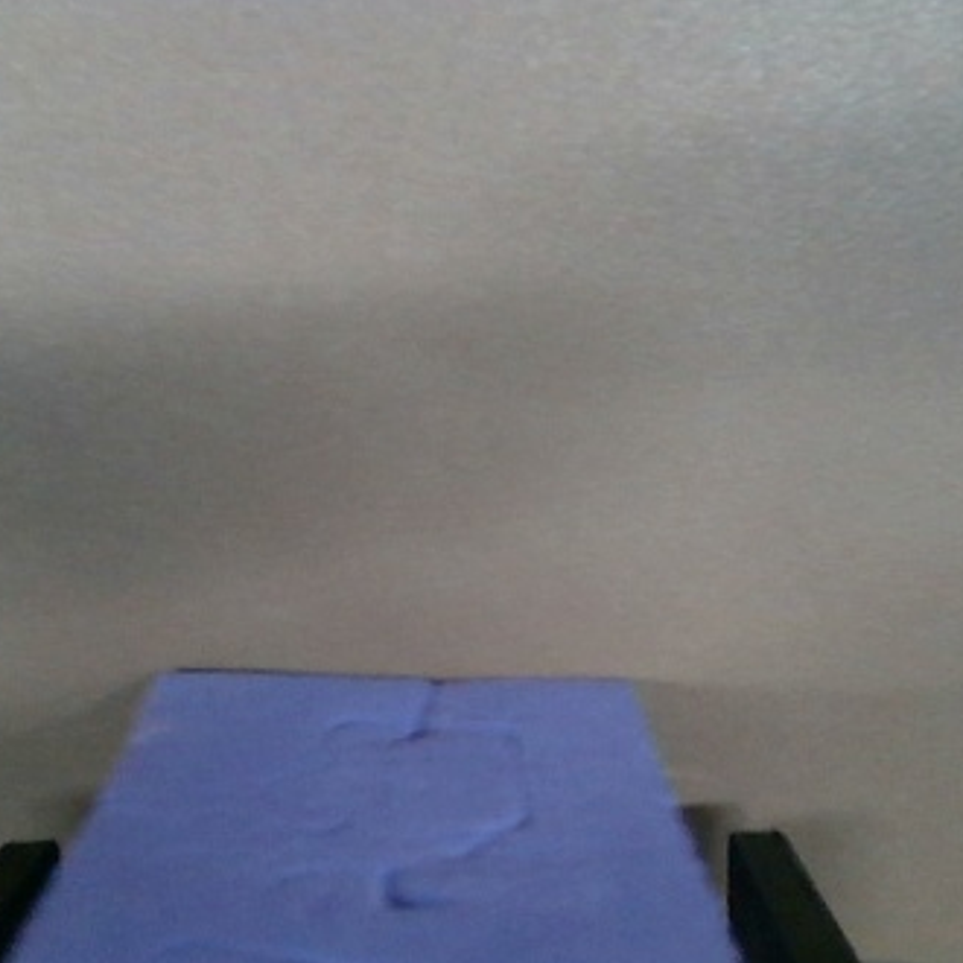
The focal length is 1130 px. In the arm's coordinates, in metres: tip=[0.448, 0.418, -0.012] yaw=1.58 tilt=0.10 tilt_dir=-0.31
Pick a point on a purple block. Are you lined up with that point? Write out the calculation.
Purple block: pixel (383, 888)
Where the gripper would land: (402, 850)
Error right in the image ≈ 0.003 m
Error up in the image ≈ 0.027 m, ignoring height (the point only appears below the landing spot because of the viewpoint)
Image right, in the arm's axes = (cos(yaw), sin(yaw)) = (cos(1.58), sin(1.58)) = (-0.009, 1.000)
Image up, in the arm's axes = (-sin(yaw), cos(yaw)) = (-1.000, -0.009)
Move = error right × image right + error up × image up = 0.003 × (-0.009, 1.000) + 0.027 × (-1.000, -0.009) = (-0.027, 0.003) m
New position = tip + move = (0.448, 0.418) + (-0.027, 0.003) = (0.421, 0.421) m
Distance to move = √((-0.027)² + 0.003²) = 0.027 m
Lined up (within 0.02 m)? 0.027 ≥ 0.02, so no
